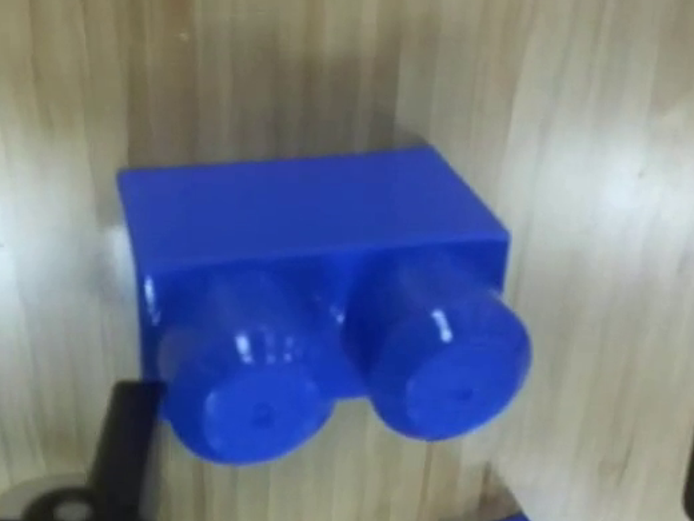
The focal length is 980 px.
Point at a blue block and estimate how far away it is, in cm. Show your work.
Position in the image: (318, 262)
Opposite edges: (139, 322), (503, 277)
Apparent size = √((503 - 139)² + (322 - 277)²) = 367 px
Real size ≈ 6.0 cm
Distance from the camera = focal length · real size / apparent size = 980 · 6.0 / 367 = 16.0 cm
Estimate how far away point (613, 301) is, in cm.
22.2
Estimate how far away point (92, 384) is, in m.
0.210
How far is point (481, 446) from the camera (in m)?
0.239
